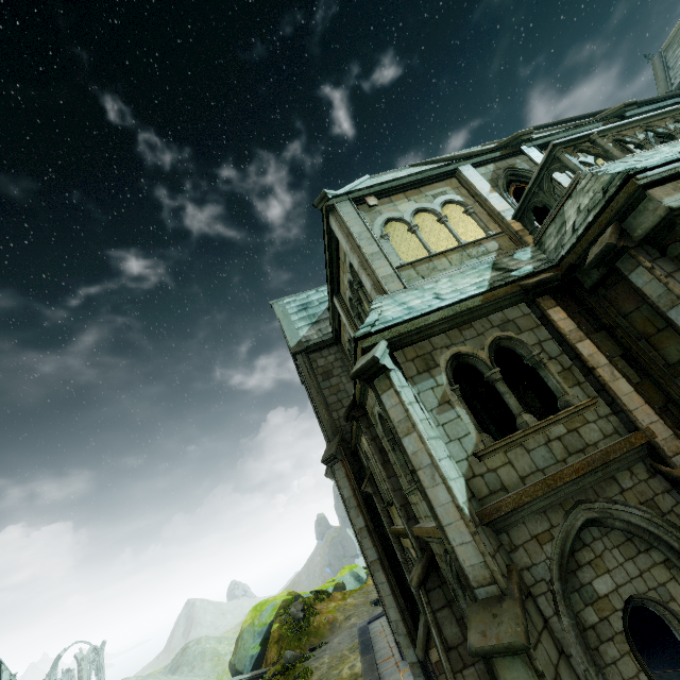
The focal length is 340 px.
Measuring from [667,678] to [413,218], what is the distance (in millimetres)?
12871

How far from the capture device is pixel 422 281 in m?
9.03

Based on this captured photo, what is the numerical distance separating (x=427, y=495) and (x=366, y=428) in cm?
386

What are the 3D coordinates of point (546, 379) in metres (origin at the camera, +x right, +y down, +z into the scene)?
(4.10, 0.79, 6.75)

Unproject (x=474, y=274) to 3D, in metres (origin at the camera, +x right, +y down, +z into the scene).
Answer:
(3.36, -1.63, 8.50)

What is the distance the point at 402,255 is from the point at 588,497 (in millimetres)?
17396

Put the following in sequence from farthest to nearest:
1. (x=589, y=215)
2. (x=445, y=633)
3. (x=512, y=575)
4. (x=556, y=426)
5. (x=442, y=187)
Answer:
(x=442, y=187) > (x=445, y=633) > (x=589, y=215) > (x=556, y=426) > (x=512, y=575)

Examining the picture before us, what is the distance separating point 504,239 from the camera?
9.88 meters

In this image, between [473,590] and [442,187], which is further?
[442,187]

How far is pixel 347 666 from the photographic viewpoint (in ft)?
57.4

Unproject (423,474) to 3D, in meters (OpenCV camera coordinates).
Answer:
(1.39, 2.24, 5.67)

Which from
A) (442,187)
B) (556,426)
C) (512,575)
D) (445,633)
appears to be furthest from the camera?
(442,187)

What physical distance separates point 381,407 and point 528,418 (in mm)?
2690

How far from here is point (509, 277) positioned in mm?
7551

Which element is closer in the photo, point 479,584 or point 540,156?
point 479,584

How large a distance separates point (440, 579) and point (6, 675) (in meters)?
34.9

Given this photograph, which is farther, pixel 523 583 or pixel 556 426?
pixel 556 426

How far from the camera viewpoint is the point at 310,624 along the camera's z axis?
25250 millimetres

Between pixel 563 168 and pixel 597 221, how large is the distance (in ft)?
8.56

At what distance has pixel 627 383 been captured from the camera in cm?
631

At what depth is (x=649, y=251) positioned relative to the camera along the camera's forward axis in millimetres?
5984

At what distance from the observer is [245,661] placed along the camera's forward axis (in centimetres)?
2538

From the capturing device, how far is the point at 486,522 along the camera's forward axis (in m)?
5.22
